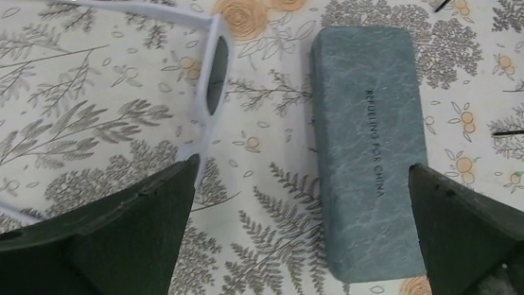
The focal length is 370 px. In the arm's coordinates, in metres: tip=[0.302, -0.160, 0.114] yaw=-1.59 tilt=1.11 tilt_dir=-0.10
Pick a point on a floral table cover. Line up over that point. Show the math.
Floral table cover: pixel (97, 83)
Spot straight below the gripper: (275, 186)
Gap right in the image ≈ -0.120 m
Gap up in the image ≈ 0.064 m
Image right, in the arm's axes = (cos(yaw), sin(yaw)) = (cos(-1.59), sin(-1.59)) = (-0.019, -1.000)
Image up, in the arm's axes = (-sin(yaw), cos(yaw)) = (1.000, -0.019)
Move = gap right * image right + gap up * image up = -0.120 * (-0.019, -1.000) + 0.064 * (1.000, -0.019) = (0.066, 0.119) m
Goal = tip + move = (0.302, -0.160) + (0.066, 0.119) = (0.368, -0.041) m
Length of the move = sqrt(0.066^2 + 0.119^2) = 0.136 m
Lined up to begin with (within 0.02 m)? 0.136 >= 0.02, so no
